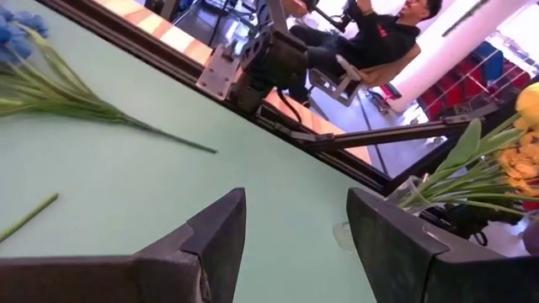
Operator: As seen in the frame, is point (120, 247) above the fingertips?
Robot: No
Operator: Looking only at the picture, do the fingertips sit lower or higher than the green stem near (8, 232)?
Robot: Higher
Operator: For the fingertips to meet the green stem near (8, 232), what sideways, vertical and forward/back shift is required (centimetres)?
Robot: Left 20.9 centimetres, down 7.0 centimetres, forward 7.4 centimetres
